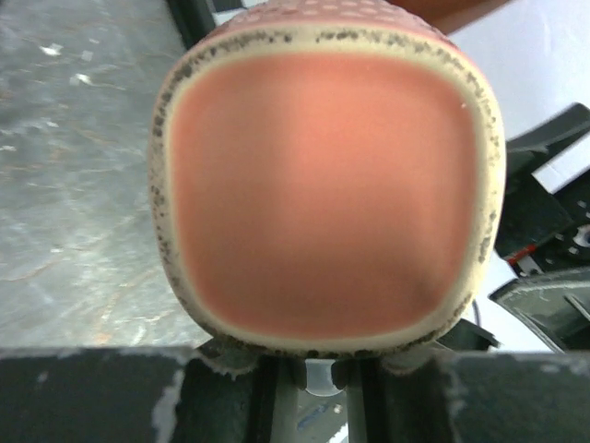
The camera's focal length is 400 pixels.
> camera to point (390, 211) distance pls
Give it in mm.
67
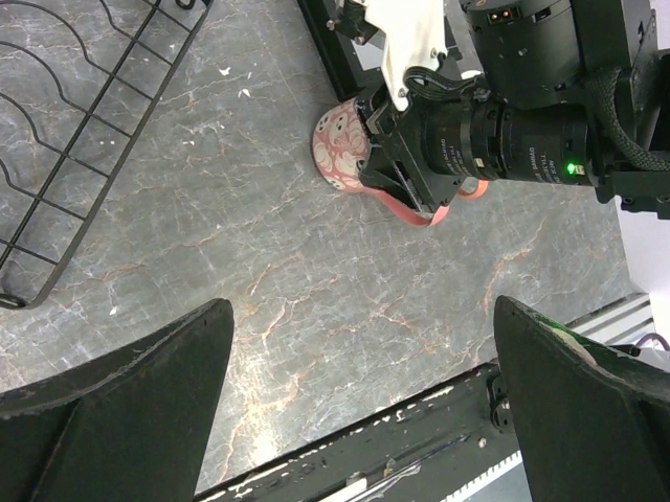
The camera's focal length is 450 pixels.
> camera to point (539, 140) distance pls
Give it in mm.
227
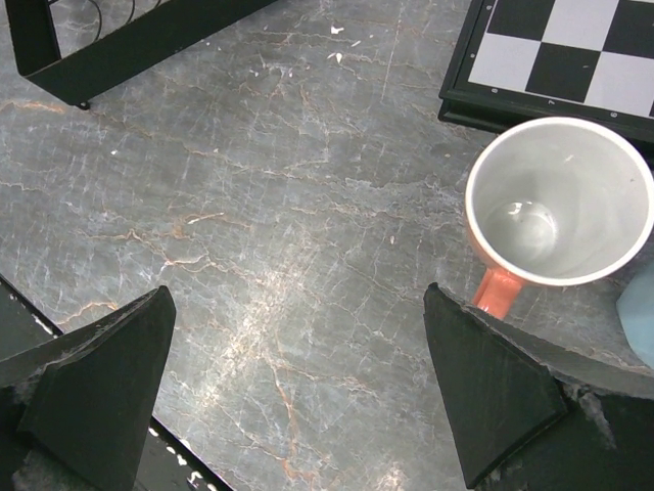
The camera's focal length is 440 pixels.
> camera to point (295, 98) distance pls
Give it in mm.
367
